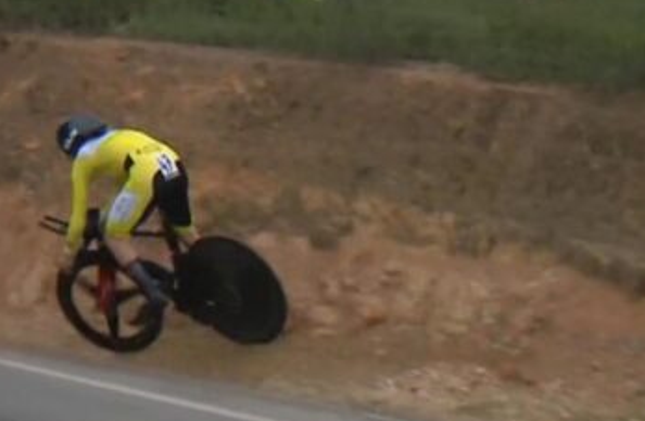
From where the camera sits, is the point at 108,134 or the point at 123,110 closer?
the point at 108,134

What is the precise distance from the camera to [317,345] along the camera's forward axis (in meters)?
12.8

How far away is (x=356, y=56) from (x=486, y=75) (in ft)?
3.85

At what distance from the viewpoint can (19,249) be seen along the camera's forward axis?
1520 centimetres

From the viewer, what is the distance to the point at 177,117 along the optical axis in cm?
1549

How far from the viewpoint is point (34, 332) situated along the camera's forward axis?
13.8 m

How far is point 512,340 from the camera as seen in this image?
1230 cm

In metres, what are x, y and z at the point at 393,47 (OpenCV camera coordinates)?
(0.52, -1.20, 15.08)

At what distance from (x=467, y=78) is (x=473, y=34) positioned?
691 mm

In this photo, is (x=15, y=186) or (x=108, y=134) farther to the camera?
(x=15, y=186)

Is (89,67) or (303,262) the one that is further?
(89,67)

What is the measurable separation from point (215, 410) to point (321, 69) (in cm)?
452

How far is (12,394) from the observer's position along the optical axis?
11.4 m

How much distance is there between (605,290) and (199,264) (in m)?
2.50

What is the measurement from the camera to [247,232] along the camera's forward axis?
14076 millimetres

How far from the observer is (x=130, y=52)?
16.3 m

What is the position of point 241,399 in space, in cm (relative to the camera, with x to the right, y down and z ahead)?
(-45, 106, 1163)

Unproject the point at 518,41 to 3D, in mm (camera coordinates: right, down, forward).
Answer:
(1377, -1187, 14443)

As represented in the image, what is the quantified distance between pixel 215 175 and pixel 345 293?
1.98 m

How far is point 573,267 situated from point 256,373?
2.03m

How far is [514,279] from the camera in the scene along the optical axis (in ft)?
41.6
